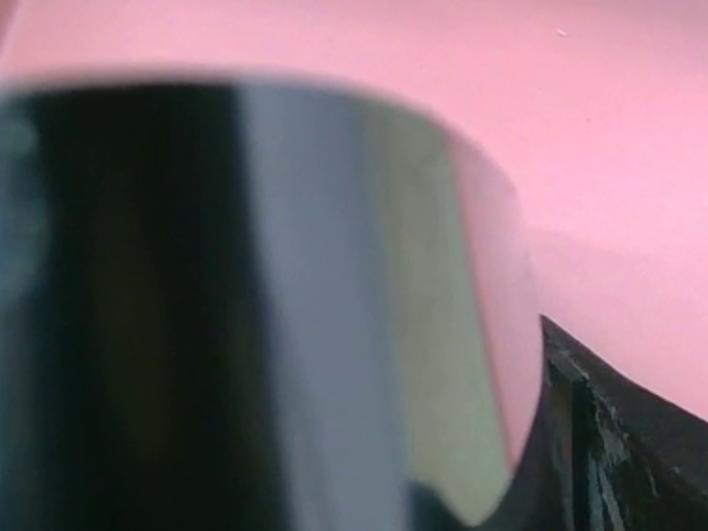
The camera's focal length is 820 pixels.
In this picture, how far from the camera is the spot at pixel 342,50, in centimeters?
approx. 29.1cm

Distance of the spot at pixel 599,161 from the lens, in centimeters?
approx. 26.6cm

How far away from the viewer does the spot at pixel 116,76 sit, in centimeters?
approx. 30.2cm

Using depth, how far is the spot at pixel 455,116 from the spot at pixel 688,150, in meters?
approx. 0.077m

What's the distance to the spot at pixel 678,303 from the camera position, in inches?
approx. 9.9in

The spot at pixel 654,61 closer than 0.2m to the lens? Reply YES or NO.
NO

